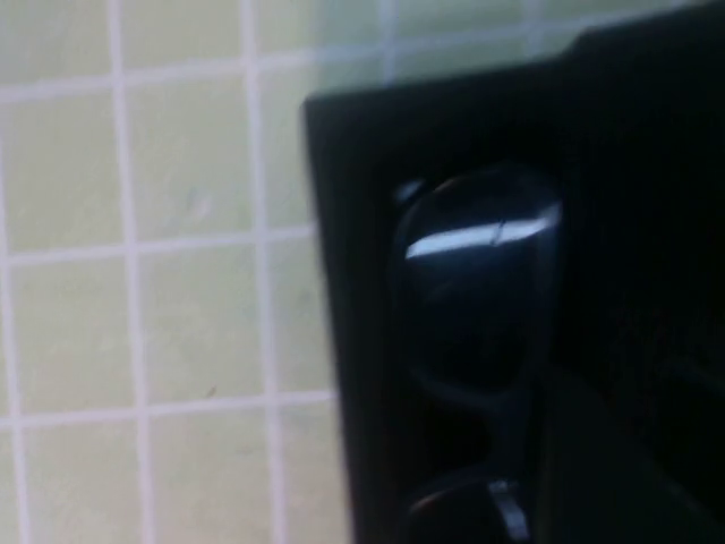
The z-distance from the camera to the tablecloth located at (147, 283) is 21.3 cm.
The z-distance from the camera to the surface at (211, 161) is 21.2 cm.
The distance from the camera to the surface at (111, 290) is 21.4 cm.
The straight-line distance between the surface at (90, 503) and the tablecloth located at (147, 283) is 7.1 cm.
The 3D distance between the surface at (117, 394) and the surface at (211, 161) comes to 7.8 cm.
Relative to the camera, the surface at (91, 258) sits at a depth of 21.4 cm.
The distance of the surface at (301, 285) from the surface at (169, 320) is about 4.2 cm.
